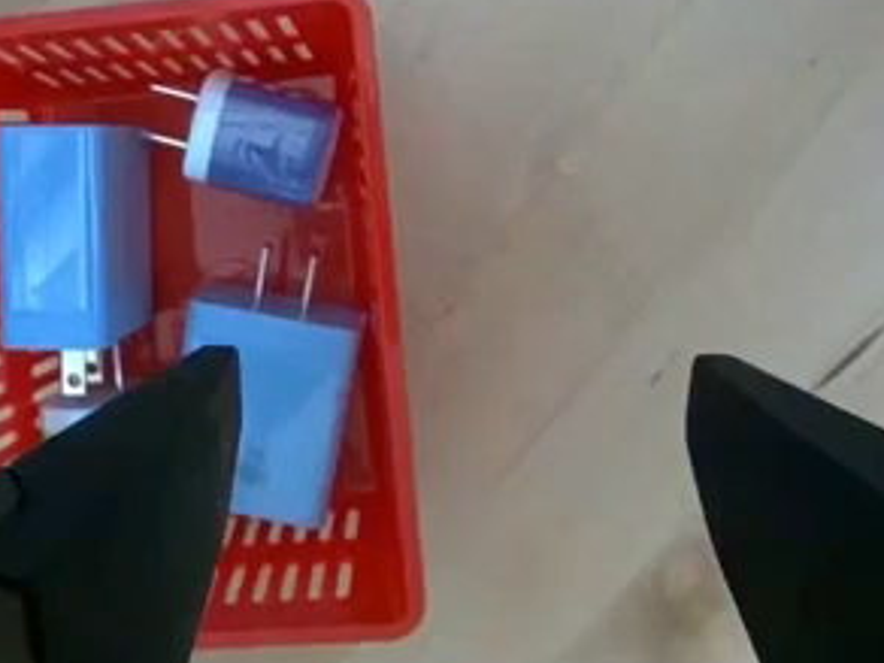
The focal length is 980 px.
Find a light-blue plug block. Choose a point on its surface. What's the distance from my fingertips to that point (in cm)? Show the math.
Where the fingertips would meet: pixel (460, 393), depth ≈ 11.0 cm
Light-blue plug block: pixel (74, 180), depth ≈ 23.2 cm
Ahead = object depth − fingertip depth = 23.2 − 11.0 = 12.2 cm
Right of the fingertips ≈ -8.0 cm
Down from the fingertips ≈ -2.9 cm
Straight-line distance = √(ahead² + right² + down²) = √(12.2² + (-8.0)² + (-2.9)²) = 14.9 cm
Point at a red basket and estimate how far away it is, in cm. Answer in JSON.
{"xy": [68, 65], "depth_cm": 24.7}
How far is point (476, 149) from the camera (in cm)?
27.4
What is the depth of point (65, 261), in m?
0.23
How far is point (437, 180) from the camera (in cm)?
27.6
